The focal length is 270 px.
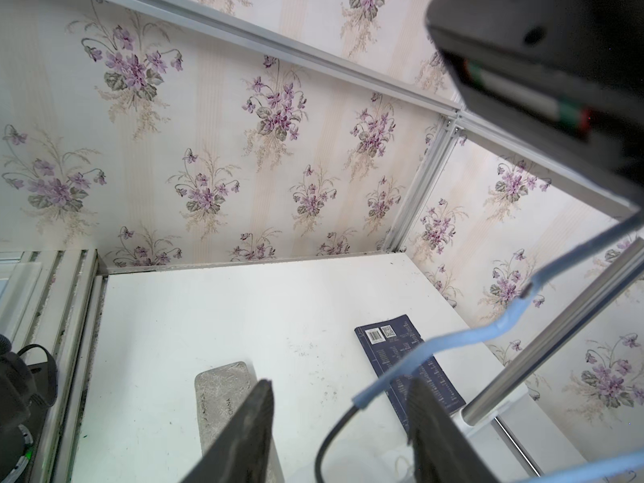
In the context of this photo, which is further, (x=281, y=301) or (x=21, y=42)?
(x=281, y=301)

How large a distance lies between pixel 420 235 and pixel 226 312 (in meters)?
0.572

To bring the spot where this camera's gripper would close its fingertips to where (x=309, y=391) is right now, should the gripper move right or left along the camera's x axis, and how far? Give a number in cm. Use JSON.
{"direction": "left", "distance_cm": 2.4}

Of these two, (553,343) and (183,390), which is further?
(183,390)

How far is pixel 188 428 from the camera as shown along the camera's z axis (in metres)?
0.344

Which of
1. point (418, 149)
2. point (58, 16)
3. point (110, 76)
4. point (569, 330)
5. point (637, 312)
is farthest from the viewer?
point (418, 149)

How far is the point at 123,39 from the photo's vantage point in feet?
1.240

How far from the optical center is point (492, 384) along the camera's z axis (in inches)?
13.73

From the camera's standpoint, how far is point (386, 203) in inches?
30.35

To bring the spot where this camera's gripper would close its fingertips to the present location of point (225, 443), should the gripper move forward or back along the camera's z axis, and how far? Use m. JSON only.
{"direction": "back", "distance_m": 0.026}

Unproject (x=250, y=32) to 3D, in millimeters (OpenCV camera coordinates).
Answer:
(-102, -282, 396)

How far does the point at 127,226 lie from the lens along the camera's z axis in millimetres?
520

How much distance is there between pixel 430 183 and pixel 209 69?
584 millimetres

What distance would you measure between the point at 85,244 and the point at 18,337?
17.7 cm

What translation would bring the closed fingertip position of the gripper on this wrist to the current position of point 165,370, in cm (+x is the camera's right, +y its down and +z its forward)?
(-22.2, 11.7, 29.3)

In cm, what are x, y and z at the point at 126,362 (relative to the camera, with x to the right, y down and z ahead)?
(-26.4, 15.3, 38.4)

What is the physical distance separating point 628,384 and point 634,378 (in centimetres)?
1.4

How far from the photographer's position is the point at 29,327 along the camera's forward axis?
0.388 m

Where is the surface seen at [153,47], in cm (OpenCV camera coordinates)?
(-23.6, -25.5, 39.4)

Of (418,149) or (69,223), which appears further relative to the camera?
(418,149)

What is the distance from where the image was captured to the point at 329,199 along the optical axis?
0.680 m

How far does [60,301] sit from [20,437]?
0.194 m

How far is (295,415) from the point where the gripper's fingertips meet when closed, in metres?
0.344

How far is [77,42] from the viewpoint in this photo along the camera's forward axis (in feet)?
1.193

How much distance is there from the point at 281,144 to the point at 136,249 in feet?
1.128

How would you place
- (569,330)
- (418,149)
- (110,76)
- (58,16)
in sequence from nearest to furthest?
(569,330) → (58,16) → (110,76) → (418,149)

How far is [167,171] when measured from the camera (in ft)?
1.625
